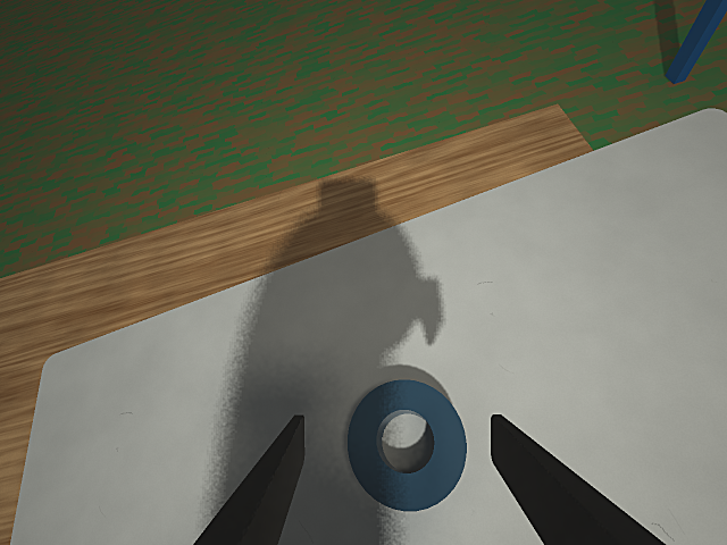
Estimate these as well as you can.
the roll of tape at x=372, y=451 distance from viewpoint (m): 0.199
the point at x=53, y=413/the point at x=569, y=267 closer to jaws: point at x=569, y=267
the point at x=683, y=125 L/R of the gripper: right
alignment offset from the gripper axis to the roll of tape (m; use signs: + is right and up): [-0.008, -0.043]
